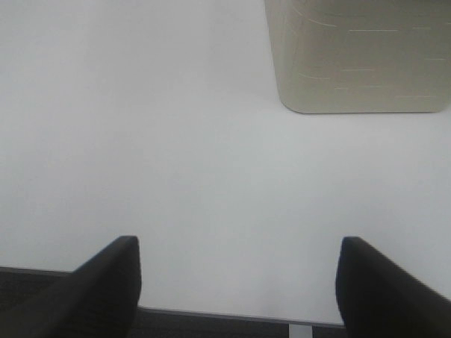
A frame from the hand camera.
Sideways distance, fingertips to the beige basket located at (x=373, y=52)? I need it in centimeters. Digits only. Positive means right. +13.2
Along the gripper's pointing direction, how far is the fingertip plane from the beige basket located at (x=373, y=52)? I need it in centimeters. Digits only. 26.6
